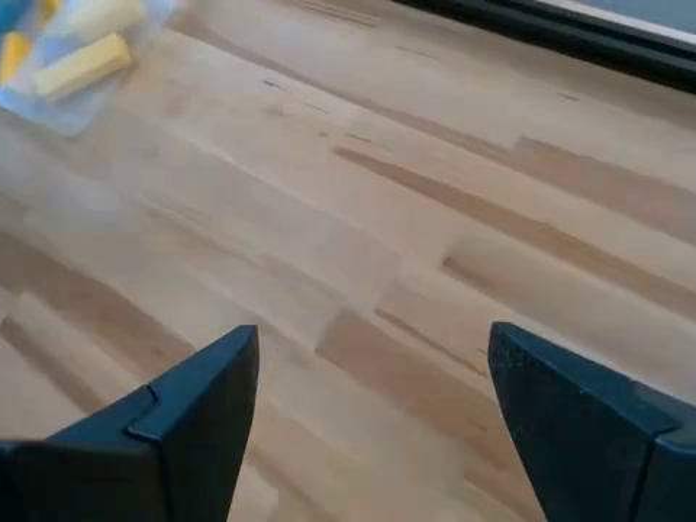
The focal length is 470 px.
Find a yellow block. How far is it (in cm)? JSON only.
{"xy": [100, 58], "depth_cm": 43.2}
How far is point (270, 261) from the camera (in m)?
0.353
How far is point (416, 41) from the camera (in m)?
0.374
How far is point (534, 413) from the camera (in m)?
0.085
